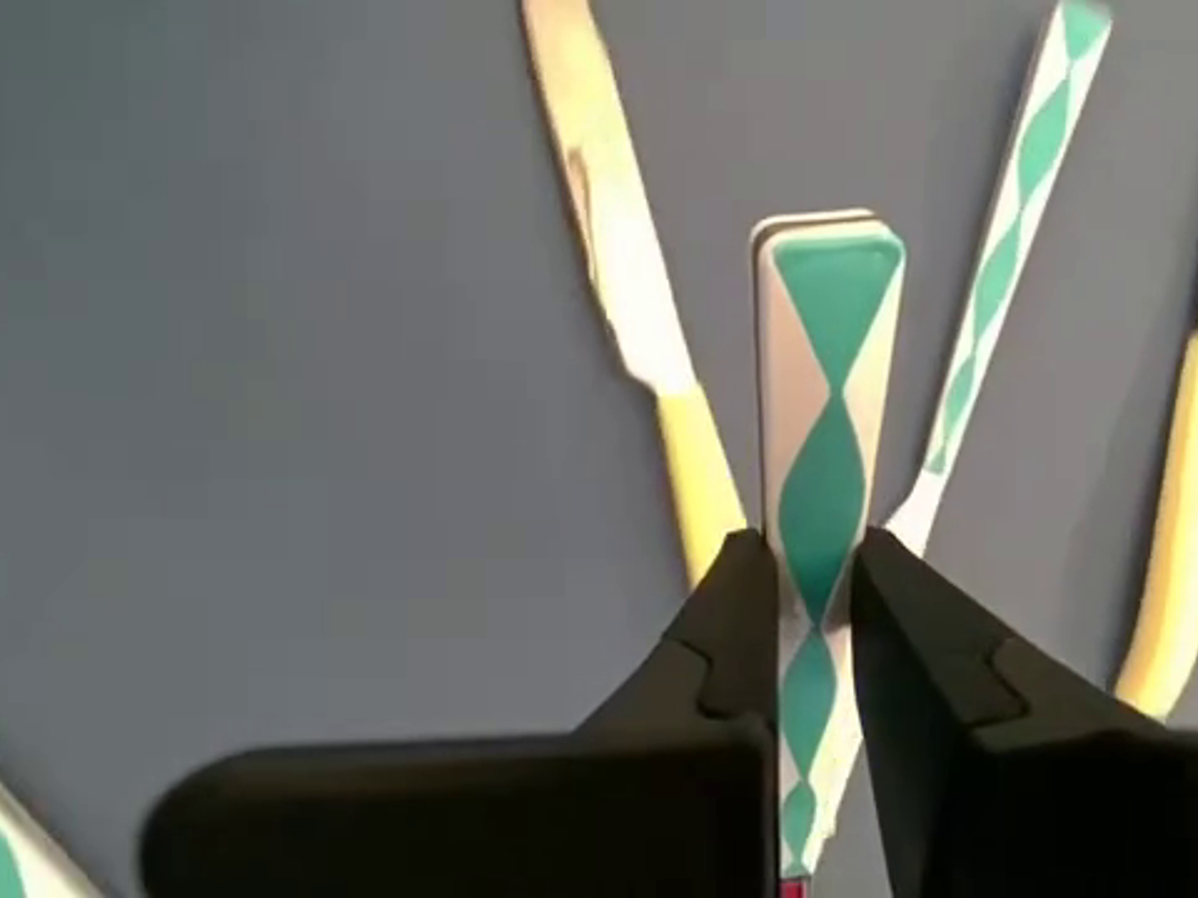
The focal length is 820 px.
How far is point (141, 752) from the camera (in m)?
0.158
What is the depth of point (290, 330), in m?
0.160
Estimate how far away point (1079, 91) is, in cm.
20.7
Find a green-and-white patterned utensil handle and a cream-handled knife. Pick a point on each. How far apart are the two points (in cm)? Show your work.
Green-and-white patterned utensil handle: pixel (1071, 41), depth ≈ 20.5 cm
Cream-handled knife: pixel (580, 91), depth ≈ 17.3 cm
Offset in the image plane ≈ 12.2 cm
Depth offset = 20.5 - 17.3 = 3.2 cm
Total distance = √(offset in the image plane² + depth offset²) = √(12.2² + 3.2²) = 12.6 cm
